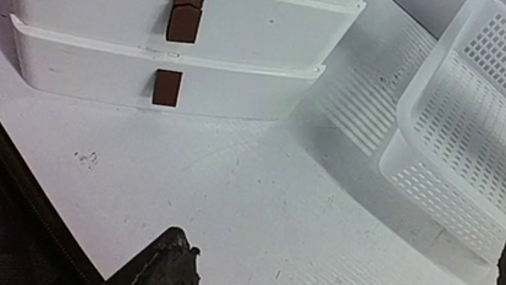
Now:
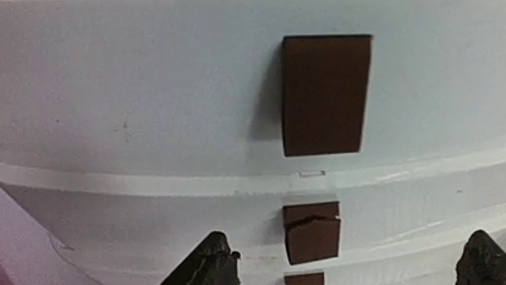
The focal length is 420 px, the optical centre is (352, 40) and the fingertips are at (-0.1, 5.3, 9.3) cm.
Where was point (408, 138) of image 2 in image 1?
out of view
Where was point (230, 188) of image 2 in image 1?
out of view
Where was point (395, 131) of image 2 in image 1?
out of view
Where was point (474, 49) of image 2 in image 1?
out of view
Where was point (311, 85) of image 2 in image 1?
out of view
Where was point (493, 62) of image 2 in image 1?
out of view
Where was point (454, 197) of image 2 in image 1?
[269, 27]
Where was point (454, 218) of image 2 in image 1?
[269, 54]
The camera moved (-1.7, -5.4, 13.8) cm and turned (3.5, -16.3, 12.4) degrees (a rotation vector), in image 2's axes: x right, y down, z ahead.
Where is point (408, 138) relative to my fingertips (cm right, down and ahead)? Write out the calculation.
In image 1: out of view, so can't triangulate
Depth by eye ≈ 13.1 cm
Right of the camera ≈ 1.8 cm
Down from the camera ≈ 3.2 cm
From the fingertips = (right, down, depth) - fingertips = (1.8, 3.2, 13.1) - (-0.1, 5.3, 9.3) = (1.9, -2.1, 3.8) cm
If I closed now, would that point be between the fingertips? no
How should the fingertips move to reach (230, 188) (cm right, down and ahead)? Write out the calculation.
In image 1: out of view, so can't triangulate
Depth by eye ≈ 12.6 cm
Right of the camera ≈ -4.0 cm
Down from the camera ≈ 4.8 cm
From the fingertips = (right, down, depth) - fingertips = (-4.0, 4.8, 12.6) - (-0.1, 5.3, 9.3) = (-3.9, -0.5, 3.3) cm
If I closed now, would that point be between the fingertips? no
